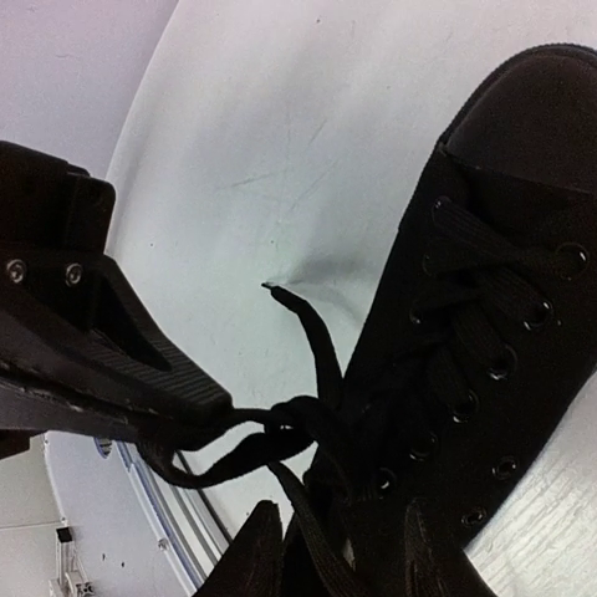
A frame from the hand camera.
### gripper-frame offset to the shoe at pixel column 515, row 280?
4.3 cm to the right / 4.4 cm up / 3.7 cm forward

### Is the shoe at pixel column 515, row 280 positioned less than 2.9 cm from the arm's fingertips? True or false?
false

